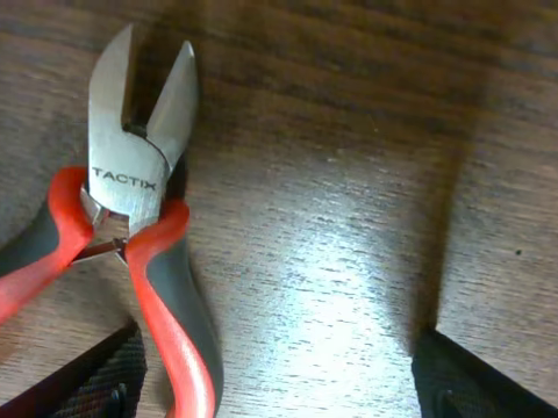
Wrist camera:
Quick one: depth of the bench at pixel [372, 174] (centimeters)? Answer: I'd estimate 7.2 cm.
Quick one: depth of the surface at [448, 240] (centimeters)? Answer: I'd estimate 8.0 cm.
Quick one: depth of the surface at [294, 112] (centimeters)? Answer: I'd estimate 6.5 cm.
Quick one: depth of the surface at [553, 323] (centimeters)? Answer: I'd estimate 9.3 cm.
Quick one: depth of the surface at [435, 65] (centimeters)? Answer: I'd estimate 6.1 cm.
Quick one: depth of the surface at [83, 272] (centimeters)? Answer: I'd estimate 8.5 cm.
